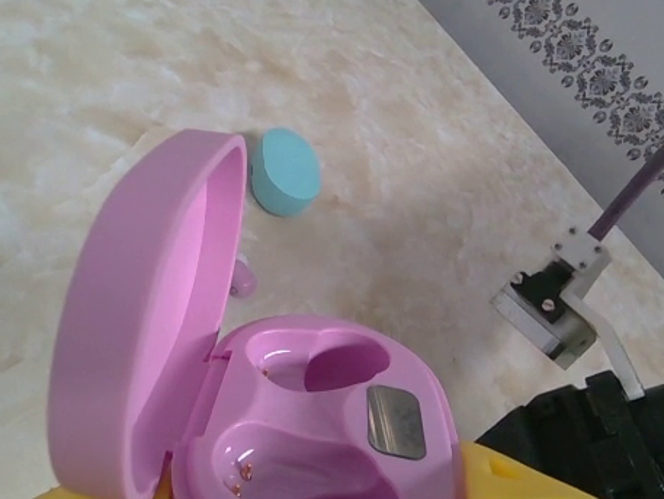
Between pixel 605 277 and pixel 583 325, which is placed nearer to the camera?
pixel 583 325

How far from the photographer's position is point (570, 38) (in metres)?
0.704

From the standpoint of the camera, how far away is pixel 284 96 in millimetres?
445

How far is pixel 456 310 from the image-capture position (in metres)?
0.411

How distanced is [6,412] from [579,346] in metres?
0.248

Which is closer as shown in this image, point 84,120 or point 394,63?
point 84,120

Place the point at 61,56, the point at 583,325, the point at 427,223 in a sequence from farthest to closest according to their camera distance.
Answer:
the point at 427,223
the point at 61,56
the point at 583,325

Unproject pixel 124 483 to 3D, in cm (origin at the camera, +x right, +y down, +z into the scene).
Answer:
(-2.2, 2.5, 6.0)

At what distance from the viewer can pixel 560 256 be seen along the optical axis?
0.256 metres

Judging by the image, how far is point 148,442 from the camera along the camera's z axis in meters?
0.072

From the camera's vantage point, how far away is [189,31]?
1.398 ft

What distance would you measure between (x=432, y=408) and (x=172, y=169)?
53 mm

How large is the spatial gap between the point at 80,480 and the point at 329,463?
1.28 inches

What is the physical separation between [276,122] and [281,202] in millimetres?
94

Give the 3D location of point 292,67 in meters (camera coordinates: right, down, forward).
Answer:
(-0.033, -0.149, 0.475)

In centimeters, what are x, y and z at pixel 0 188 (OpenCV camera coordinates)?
(-16.0, -3.0, 27.0)

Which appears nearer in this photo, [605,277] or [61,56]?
[61,56]

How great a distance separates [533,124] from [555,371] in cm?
42.3

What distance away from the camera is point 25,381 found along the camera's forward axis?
0.746 feet

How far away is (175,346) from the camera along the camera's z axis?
0.094 meters

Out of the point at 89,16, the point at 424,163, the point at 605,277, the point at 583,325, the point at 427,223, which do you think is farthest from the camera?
the point at 605,277

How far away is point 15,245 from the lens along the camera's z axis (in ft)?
0.848

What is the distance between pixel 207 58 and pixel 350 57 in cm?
16.8
